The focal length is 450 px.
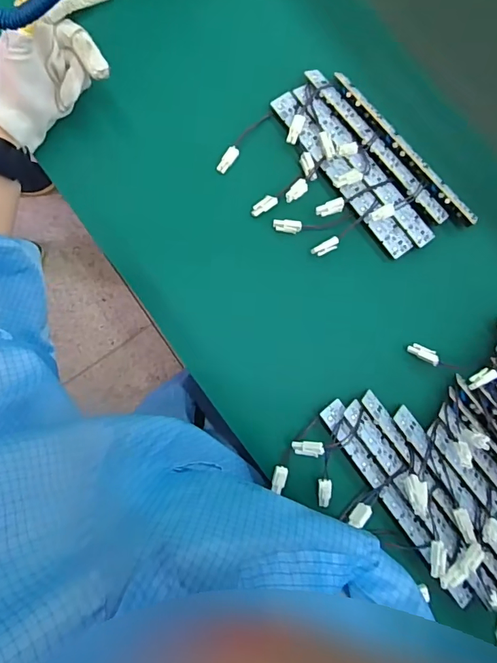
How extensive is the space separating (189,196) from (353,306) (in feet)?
0.613

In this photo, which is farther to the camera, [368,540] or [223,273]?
[223,273]

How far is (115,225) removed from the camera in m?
0.411

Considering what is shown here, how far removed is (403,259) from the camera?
425 millimetres

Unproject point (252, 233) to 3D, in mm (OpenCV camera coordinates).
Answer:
(3, -94, 423)

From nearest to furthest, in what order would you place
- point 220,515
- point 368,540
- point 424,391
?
point 220,515 < point 368,540 < point 424,391

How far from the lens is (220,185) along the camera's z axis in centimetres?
42.6

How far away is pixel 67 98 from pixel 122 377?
2.742 feet

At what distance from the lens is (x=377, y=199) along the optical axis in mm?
424

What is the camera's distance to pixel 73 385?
1.148m

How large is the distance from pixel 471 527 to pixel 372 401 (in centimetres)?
12.1

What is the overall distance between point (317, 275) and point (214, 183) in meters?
0.133

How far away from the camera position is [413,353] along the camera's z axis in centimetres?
41.3

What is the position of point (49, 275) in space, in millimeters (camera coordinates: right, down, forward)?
(-539, -152, 1175)

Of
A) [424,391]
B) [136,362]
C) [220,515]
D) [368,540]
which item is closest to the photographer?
[220,515]

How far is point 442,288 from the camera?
42.5cm

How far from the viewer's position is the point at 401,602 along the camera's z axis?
0.965 feet

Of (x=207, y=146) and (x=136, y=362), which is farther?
(x=136, y=362)

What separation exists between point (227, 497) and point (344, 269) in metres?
0.231

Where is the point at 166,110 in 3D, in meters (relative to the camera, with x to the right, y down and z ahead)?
(-0.082, -0.220, 0.430)

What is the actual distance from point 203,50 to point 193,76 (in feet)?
0.100

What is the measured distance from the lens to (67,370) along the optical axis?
3.817 feet
